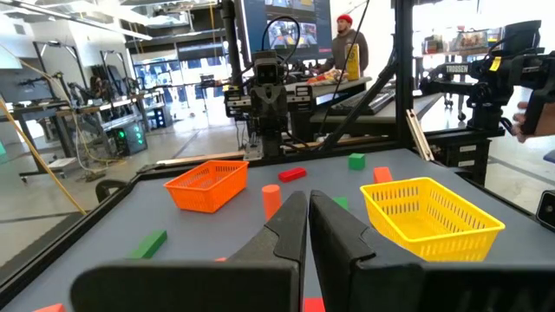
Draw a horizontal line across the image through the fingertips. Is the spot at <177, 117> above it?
Yes
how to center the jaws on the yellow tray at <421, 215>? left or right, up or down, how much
21 cm to the right, 18 cm down
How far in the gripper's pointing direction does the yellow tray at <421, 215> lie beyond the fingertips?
28 cm
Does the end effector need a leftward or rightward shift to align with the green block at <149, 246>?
Left
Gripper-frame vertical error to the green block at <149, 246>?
21 cm down
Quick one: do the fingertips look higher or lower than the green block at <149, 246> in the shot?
Higher
